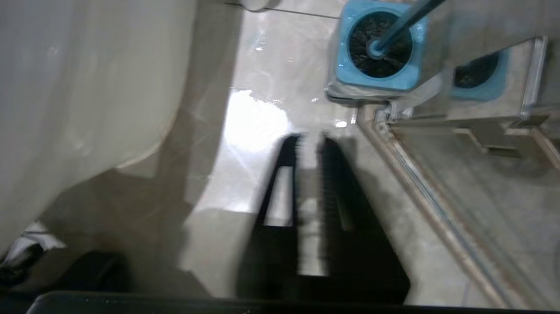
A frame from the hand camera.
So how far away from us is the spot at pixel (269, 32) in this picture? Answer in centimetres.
48.3cm
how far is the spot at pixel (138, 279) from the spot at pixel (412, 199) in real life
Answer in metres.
0.517m
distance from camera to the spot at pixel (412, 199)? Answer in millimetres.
488mm
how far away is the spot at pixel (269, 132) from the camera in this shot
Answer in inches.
19.6in
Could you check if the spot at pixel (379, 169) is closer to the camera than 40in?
yes
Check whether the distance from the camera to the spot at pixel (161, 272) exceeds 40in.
no
